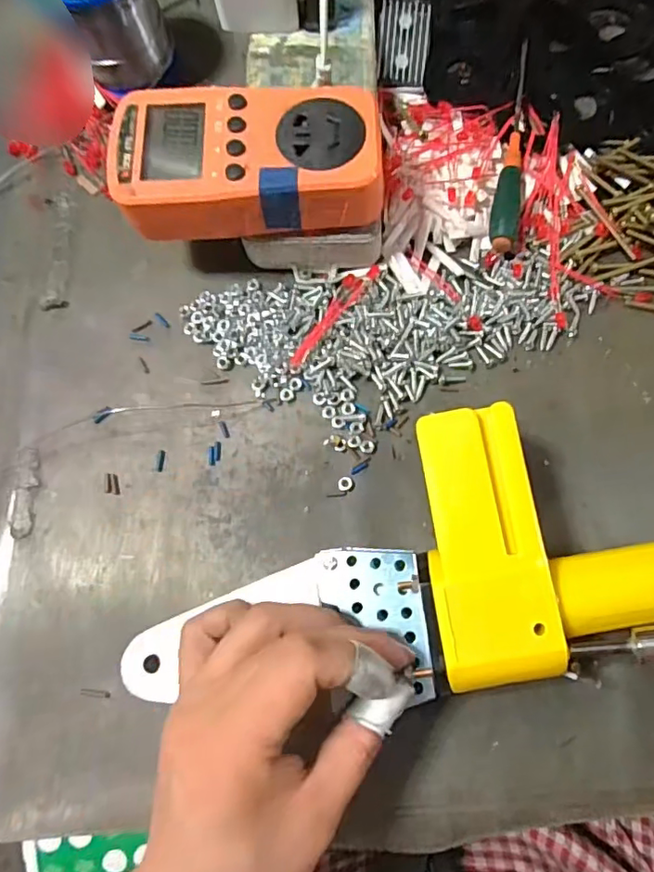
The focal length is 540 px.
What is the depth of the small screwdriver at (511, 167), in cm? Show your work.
Edges: (525, 38), (500, 254)
Physical size across the view ≈ 13.0 cm
Apparent size = √((525 − 500)² + (254 − 38)²) = 217 px
Depth = focal length × physical size / apparent size = 540 × 13.0 / 217 = 32.4 cm
